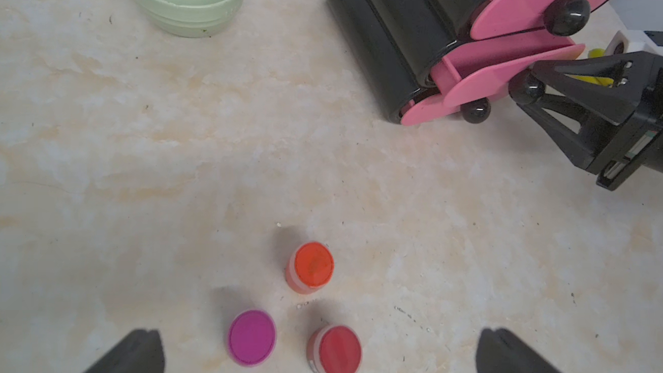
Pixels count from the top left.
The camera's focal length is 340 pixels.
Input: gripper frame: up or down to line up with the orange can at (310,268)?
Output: down
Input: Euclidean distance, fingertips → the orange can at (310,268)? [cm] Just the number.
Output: 15.9
